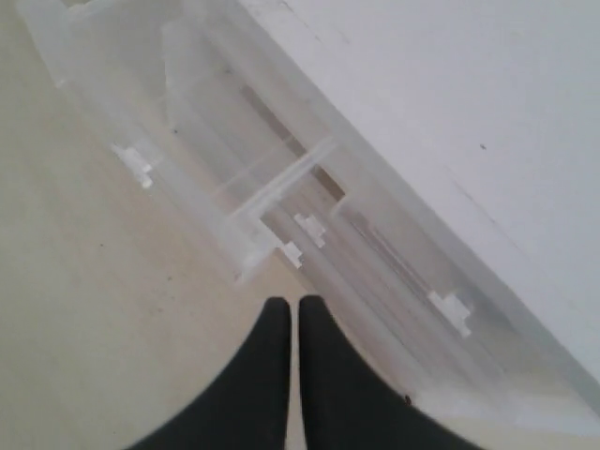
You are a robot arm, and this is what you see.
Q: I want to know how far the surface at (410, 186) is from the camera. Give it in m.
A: 0.209 m or so.
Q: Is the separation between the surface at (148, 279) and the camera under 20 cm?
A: No.
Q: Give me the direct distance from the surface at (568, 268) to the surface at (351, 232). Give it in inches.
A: They're about 4.7 in apart.
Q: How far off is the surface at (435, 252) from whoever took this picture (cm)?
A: Looks like 25.8 cm.
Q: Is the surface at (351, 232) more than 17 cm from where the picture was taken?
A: Yes.
